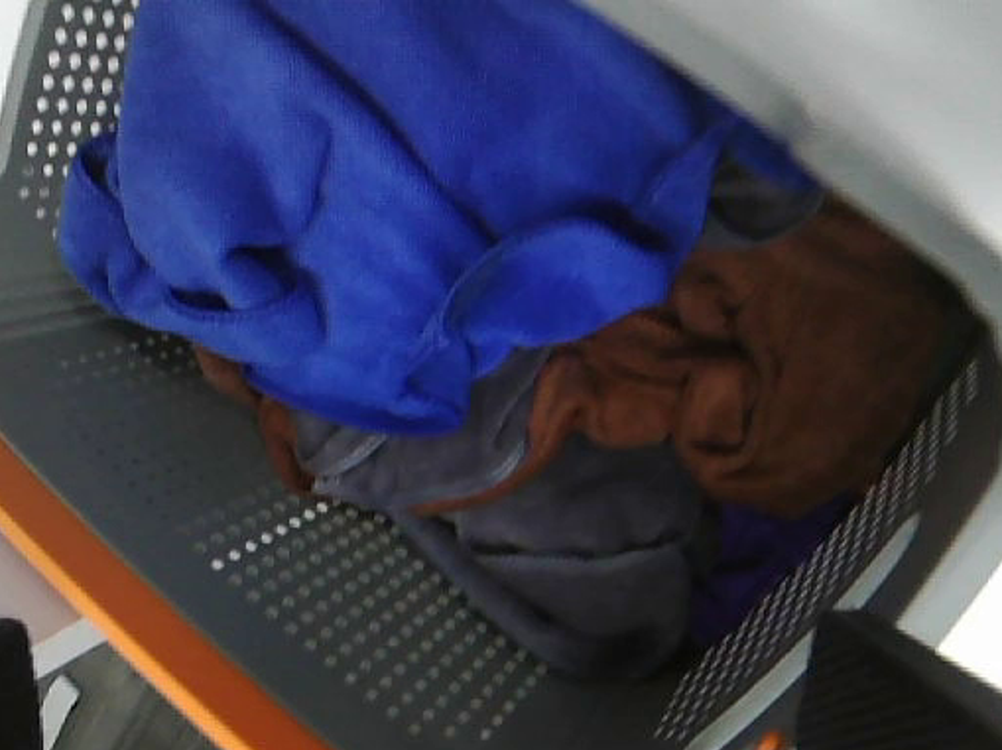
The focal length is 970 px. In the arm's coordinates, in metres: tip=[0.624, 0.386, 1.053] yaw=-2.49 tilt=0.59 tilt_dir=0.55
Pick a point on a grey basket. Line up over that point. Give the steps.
Grey basket: pixel (91, 414)
Going straight down, the gripper lands at: (858, 314)
Error right in the picture ≈ -0.282 m
Error up in the picture ≈ -0.059 m
Picture right, in the arm's axes = (cos(yaw), sin(yaw)) = (cos(-2.49), sin(-2.49)) = (-0.795, -0.606)
Picture up, in the arm's axes = (-sin(yaw), cos(yaw)) = (0.606, -0.795)
Move = error right × picture right + error up × picture up = -0.282 × (-0.795, -0.606) + (-0.059) × (0.606, -0.795) = (0.188, 0.218) m
Goal = tip + move = (0.624, 0.386) + (0.188, 0.218) = (0.812, 0.604) m
Distance to move = √(0.188² + 0.218²) = 0.288 m
Already lined up (within 0.02 m)? 0.288 ≥ 0.02, so no
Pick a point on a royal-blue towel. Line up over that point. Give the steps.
Royal-blue towel: pixel (386, 187)
Going straight down, the gripper lands at: (858, 314)
Error right in the picture ≈ -0.166 m
Error up in the picture ≈ 0.041 m
Picture right, in the arm's axes = (cos(yaw), sin(yaw)) = (cos(-2.49), sin(-2.49)) = (-0.795, -0.606)
Picture up, in the arm's axes = (-sin(yaw), cos(yaw)) = (0.606, -0.795)
Move = error right × picture right + error up × picture up = -0.166 × (-0.795, -0.606) + 0.041 × (0.606, -0.795) = (0.157, 0.068) m
Goal = tip + move = (0.624, 0.386) + (0.157, 0.068) = (0.781, 0.454) m
Distance to move = √(0.157² + 0.068²) = 0.171 m
Already lined up (within 0.02 m)? 0.171 ≥ 0.02, so no
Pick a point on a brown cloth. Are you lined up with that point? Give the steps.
Brown cloth: pixel (758, 376)
Going straight down, the gripper lands at: (858, 314)
Error right in the picture ≈ -0.031 m
Error up in the picture ≈ -0.028 m
Picture right, in the arm's axes = (cos(yaw), sin(yaw)) = (cos(-2.49), sin(-2.49)) = (-0.795, -0.606)
Picture up, in the arm's axes = (-sin(yaw), cos(yaw)) = (0.606, -0.795)
Move = error right × picture right + error up × picture up = -0.031 × (-0.795, -0.606) + (-0.028) × (0.606, -0.795) = (0.008, 0.041) m
Goal = tip + move = (0.624, 0.386) + (0.008, 0.041) = (0.632, 0.427) m
Distance to move = √(0.008² + 0.041²) = 0.042 m
Lined up (within 0.02 m)? 0.042 ≥ 0.02, so no
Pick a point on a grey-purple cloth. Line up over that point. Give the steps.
Grey-purple cloth: pixel (581, 542)
Going straight down, the gripper lands at: (858, 314)
Error right in the picture ≈ -0.087 m
Error up in the picture ≈ -0.101 m
Picture right, in the arm's axes = (cos(yaw), sin(yaw)) = (cos(-2.49), sin(-2.49)) = (-0.795, -0.606)
Picture up, in the arm's axes = (-sin(yaw), cos(yaw)) = (0.606, -0.795)
Move = error right × picture right + error up × picture up = -0.087 × (-0.795, -0.606) + (-0.101) × (0.606, -0.795) = (0.008, 0.133) m
Goal = tip + move = (0.624, 0.386) + (0.008, 0.133) = (0.632, 0.519) m
Distance to move = √(0.008² + 0.133²) = 0.133 m
Already lined up (within 0.02 m)? 0.133 ≥ 0.02, so no
